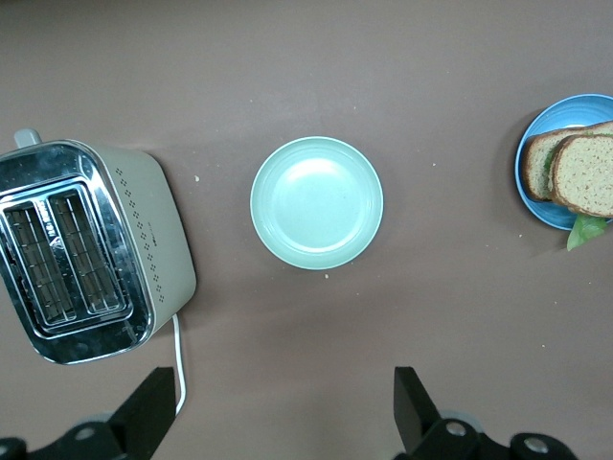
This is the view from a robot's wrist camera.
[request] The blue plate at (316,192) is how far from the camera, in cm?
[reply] The blue plate at (316,192) sits about 57.0 cm away.
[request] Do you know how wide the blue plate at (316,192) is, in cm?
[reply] I'd say 19.8 cm.
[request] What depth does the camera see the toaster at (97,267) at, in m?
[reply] 0.424 m, roughly.
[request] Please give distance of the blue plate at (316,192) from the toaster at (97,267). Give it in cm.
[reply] My estimate is 31.2 cm.
